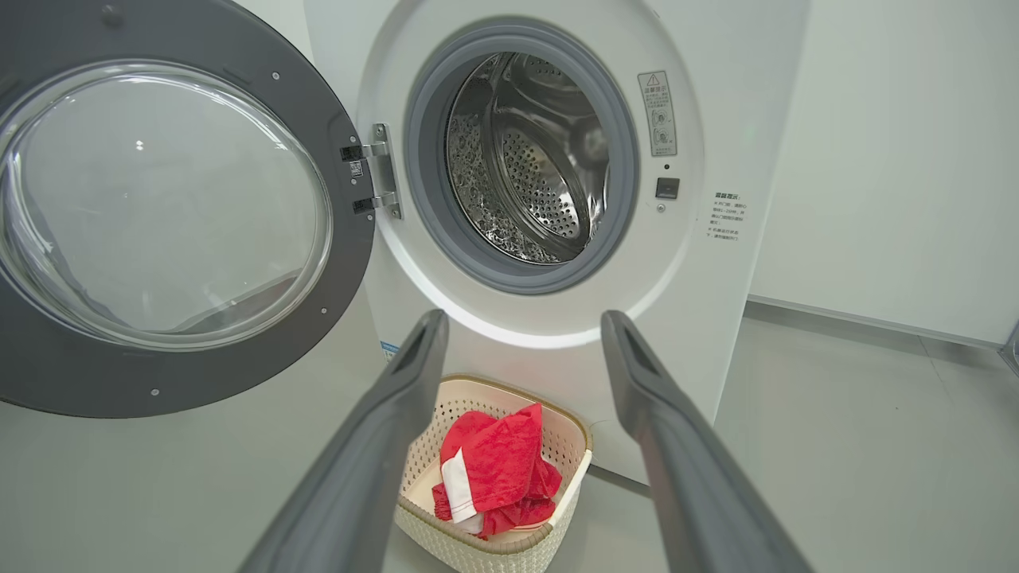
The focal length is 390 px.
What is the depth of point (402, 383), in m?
0.081
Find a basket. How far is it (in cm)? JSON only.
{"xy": [518, 551], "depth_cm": 40.3}
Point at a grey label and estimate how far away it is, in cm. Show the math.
Pixel: (653, 80)
Endpoints: (651, 72), (666, 155)
Apparent size = √((666 − 651)² + (155 − 72)²) = 84 px
True size ≈ 7.6 cm
Distance from the camera = focal length × true size / apparent size = 390 × 7.6 / 84 = 35.3 cm
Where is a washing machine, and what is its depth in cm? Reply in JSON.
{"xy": [504, 168], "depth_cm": 87.2}
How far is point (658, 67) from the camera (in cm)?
35.0
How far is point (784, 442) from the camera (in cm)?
66.3
